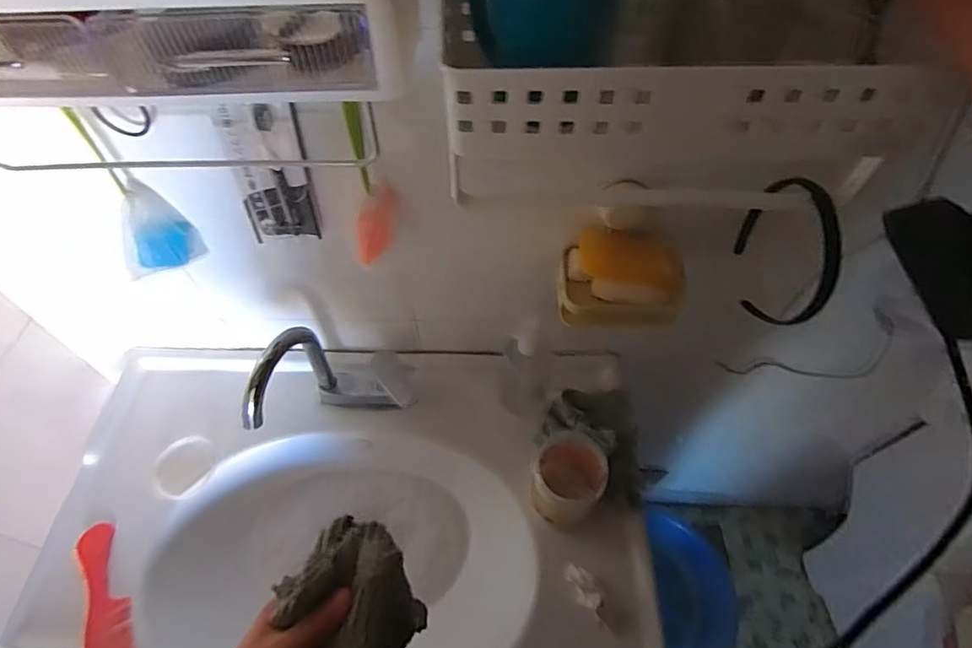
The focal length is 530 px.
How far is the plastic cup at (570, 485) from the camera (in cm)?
67.2
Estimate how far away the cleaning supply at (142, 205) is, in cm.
57.4
